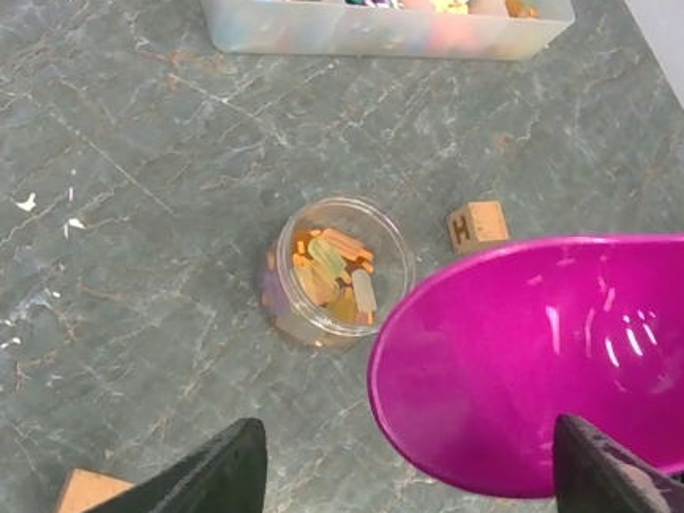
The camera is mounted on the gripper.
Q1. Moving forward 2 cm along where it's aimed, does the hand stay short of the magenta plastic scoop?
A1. yes

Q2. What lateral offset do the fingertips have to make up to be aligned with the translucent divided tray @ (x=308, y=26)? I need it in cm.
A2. 6.5 cm left

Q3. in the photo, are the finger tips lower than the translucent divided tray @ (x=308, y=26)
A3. yes

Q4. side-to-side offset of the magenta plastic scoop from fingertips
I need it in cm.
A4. 6.5 cm right

